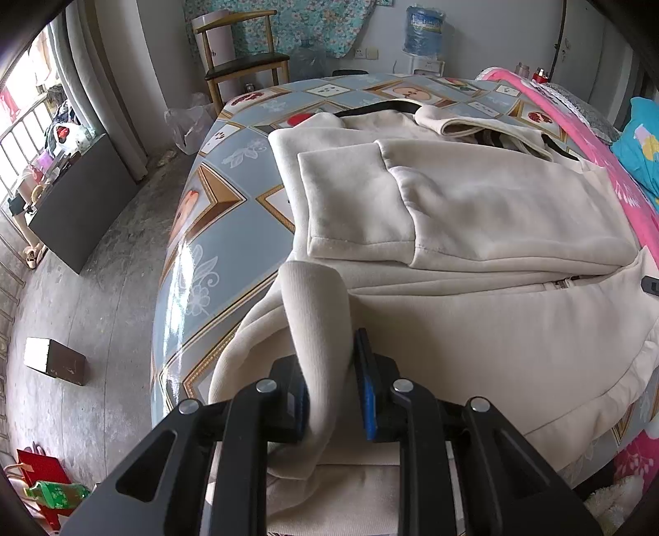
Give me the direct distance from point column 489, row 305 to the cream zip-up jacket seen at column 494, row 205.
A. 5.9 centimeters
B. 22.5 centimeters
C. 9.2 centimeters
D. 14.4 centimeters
C. 9.2 centimeters

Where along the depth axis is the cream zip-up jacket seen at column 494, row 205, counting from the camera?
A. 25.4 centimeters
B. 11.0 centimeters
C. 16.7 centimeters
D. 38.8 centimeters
C. 16.7 centimeters

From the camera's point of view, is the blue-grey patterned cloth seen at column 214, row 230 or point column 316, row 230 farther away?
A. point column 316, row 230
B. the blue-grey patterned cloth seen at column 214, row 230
B. the blue-grey patterned cloth seen at column 214, row 230

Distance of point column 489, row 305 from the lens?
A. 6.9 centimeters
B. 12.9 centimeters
B. 12.9 centimeters

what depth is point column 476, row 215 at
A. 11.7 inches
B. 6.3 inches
B. 6.3 inches

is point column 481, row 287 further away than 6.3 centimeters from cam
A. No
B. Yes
B. Yes

